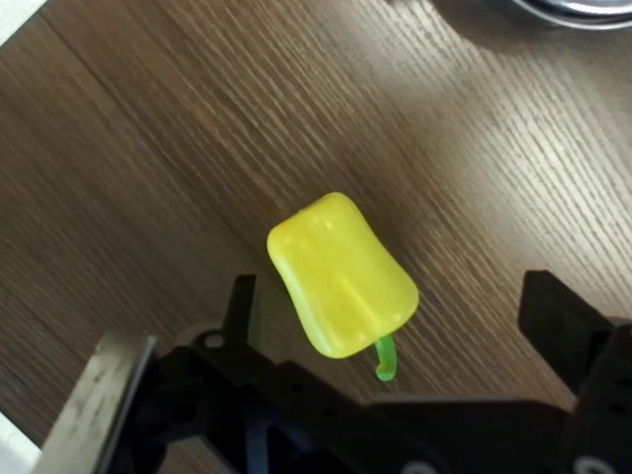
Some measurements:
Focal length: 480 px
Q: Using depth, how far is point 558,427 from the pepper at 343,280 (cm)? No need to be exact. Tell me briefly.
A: Estimated: 10 cm.
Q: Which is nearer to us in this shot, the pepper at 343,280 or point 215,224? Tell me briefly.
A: It looks like the pepper at 343,280 is nearer.
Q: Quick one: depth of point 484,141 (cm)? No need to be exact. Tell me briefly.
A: Roughly 20 cm.
